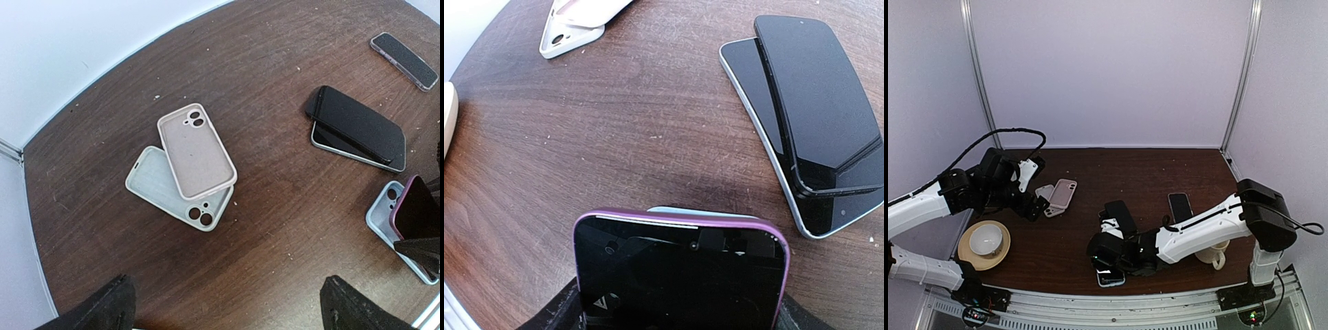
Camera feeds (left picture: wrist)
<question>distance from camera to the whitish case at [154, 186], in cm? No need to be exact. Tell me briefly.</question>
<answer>It's roughly 32 cm from the lens.</answer>
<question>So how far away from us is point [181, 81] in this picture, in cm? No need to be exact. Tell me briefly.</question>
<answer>The depth is 39 cm.</answer>
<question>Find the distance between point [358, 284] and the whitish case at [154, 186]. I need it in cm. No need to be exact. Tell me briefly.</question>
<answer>~30 cm</answer>
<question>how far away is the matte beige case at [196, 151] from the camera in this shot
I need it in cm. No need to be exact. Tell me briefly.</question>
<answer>Depth: 31 cm.</answer>
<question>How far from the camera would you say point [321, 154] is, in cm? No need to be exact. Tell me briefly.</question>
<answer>30 cm from the camera.</answer>
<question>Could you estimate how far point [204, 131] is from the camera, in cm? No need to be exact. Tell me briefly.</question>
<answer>The camera is 33 cm from point [204, 131].</answer>
